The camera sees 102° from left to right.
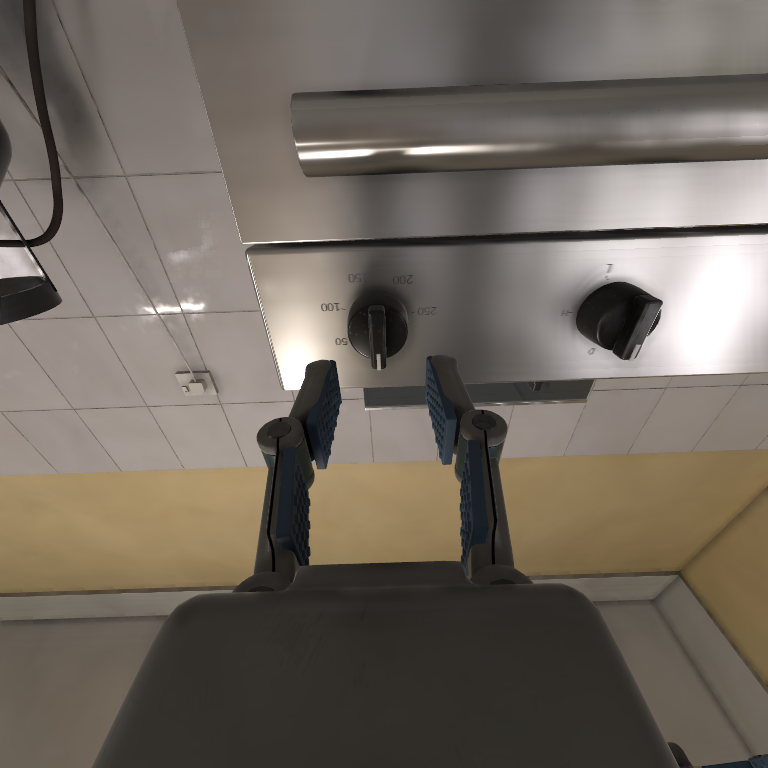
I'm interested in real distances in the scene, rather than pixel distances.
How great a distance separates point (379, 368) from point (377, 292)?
0.05 meters

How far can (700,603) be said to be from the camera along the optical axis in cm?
165.1

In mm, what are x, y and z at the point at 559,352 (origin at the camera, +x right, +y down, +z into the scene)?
(122, -22, 214)

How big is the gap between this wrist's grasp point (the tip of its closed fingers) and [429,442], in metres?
1.06

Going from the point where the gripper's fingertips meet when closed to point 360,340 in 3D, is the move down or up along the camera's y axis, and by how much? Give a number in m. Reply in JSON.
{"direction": "up", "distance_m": 0.031}

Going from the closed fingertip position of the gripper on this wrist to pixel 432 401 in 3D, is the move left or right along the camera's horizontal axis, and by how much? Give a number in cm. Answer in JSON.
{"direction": "right", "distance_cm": 2.1}

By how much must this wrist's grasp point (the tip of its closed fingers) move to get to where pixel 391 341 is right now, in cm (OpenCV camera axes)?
(0.5, -3.1, 4.7)

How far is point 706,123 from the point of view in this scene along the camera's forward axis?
0.308 feet

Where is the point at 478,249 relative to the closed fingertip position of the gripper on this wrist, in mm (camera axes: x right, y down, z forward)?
(54, -82, 39)

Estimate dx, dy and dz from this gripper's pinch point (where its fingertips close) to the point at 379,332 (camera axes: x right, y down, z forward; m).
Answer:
(-0.002, -0.034, 0.031)

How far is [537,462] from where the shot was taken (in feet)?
4.09

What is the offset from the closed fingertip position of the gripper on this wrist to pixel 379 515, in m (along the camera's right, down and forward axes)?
(-0.020, 0.605, 1.297)

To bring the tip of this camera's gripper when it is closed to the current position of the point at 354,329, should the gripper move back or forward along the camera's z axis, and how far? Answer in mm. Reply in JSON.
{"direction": "forward", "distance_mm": 42}

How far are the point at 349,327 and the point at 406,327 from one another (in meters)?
0.03

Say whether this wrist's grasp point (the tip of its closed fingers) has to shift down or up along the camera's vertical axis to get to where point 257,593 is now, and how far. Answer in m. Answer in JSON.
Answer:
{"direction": "down", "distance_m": 0.030}

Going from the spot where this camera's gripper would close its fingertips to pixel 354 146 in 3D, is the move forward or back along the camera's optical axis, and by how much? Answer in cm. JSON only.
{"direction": "back", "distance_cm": 4.0}

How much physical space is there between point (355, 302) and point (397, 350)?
0.125 feet

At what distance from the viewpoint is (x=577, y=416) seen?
110.1 centimetres

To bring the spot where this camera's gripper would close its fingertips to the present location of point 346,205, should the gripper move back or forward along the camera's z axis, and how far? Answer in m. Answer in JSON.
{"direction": "forward", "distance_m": 0.021}

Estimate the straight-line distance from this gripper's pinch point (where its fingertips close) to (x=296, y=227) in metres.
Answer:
0.10
